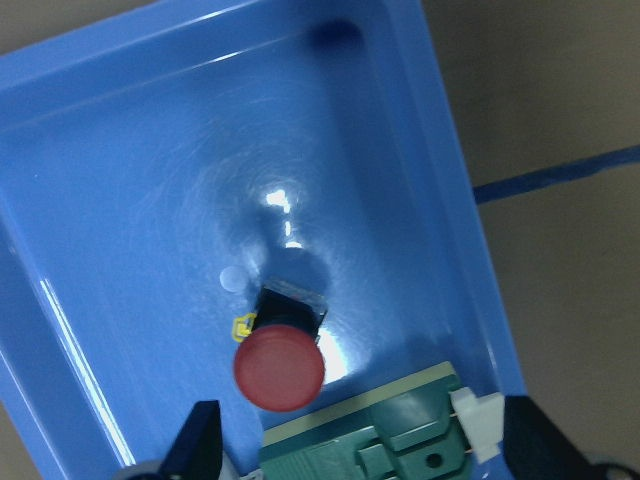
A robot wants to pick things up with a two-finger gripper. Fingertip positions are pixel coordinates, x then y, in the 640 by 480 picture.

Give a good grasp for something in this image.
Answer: [[218, 334], [347, 352]]

